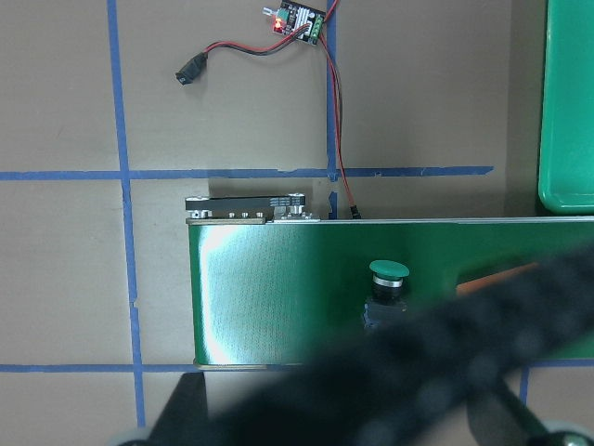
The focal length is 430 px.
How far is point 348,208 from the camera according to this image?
19.77 inches

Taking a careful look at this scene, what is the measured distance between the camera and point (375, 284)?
1.409ft

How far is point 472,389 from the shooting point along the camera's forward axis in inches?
5.72

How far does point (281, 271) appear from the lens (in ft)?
1.44

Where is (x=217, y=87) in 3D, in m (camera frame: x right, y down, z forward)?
(-0.092, -0.154, 0.483)

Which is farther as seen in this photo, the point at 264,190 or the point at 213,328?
the point at 264,190

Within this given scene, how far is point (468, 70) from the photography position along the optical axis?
0.48 metres

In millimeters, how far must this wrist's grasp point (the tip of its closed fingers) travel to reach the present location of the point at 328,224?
278

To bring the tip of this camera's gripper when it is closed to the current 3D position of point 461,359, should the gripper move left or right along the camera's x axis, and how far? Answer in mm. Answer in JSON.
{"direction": "right", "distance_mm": 58}

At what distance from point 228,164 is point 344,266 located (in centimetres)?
17.9

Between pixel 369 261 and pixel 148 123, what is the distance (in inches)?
11.48

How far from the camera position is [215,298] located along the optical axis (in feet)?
1.45

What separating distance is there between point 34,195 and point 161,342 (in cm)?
22.8

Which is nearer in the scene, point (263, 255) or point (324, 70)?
point (263, 255)

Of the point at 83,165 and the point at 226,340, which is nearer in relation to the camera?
the point at 226,340

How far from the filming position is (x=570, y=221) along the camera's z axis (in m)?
0.43

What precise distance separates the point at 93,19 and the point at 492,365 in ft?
1.68

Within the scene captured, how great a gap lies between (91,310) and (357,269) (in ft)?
1.08

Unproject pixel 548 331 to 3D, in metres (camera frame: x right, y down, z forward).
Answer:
(0.125, 0.054, 0.216)

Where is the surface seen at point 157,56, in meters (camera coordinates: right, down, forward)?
(-0.158, -0.187, 0.479)

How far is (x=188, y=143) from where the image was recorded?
49.3 centimetres

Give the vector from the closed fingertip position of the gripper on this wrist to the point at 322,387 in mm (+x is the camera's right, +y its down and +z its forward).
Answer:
(-4, 5, 5)

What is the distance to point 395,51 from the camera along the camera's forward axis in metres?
0.48

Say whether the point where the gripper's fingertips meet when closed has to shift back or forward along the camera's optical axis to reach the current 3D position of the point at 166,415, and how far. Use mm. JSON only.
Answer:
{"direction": "back", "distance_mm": 43}

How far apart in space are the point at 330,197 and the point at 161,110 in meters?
0.22
